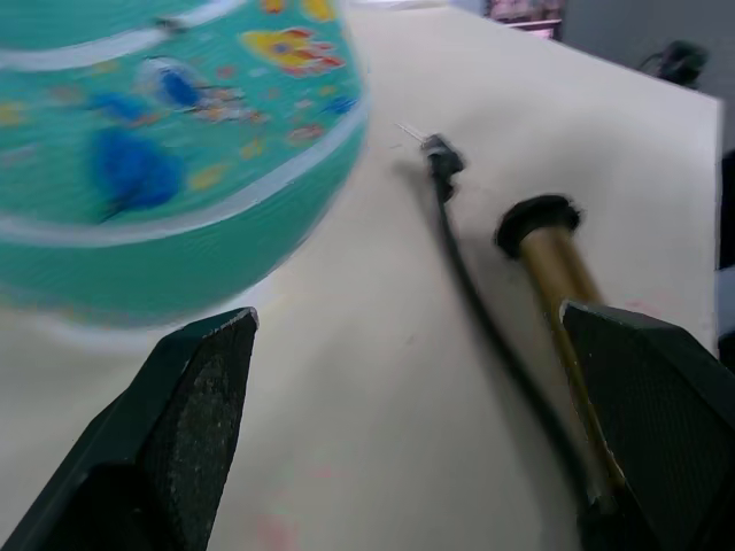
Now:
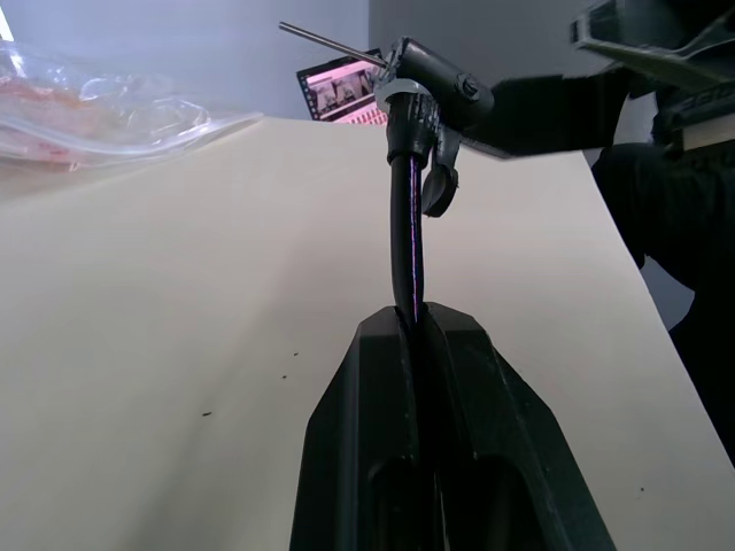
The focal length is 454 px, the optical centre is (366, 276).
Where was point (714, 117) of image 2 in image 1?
out of view
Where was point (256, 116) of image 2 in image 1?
[443, 2]
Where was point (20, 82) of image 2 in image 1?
out of view
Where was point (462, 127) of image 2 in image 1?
on the gripper
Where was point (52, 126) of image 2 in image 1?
out of view
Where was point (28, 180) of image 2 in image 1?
out of view
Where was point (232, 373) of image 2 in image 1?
[417, 127]
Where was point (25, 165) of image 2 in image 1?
out of view
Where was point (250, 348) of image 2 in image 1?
[429, 121]
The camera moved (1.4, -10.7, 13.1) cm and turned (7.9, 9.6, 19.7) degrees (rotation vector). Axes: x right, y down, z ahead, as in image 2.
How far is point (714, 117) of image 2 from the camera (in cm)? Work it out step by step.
Match in image 1: out of view, so can't triangulate
Estimated depth: about 11.6 cm
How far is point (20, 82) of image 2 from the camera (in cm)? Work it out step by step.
Match in image 1: out of view, so can't triangulate
Estimated depth: about 47.4 cm
